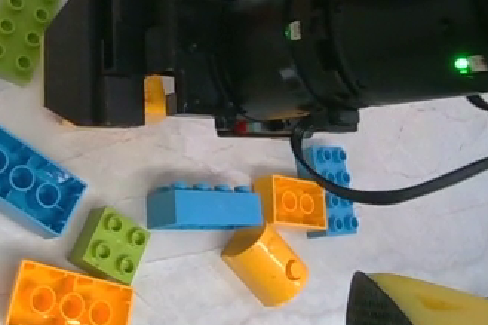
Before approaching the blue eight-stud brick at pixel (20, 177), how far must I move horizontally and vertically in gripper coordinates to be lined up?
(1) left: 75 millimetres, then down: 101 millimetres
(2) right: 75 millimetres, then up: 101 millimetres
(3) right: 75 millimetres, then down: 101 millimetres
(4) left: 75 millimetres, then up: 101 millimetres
1
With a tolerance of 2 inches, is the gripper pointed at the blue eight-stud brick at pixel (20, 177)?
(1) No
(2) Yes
1
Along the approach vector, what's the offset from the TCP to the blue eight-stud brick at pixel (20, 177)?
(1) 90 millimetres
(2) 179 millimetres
2
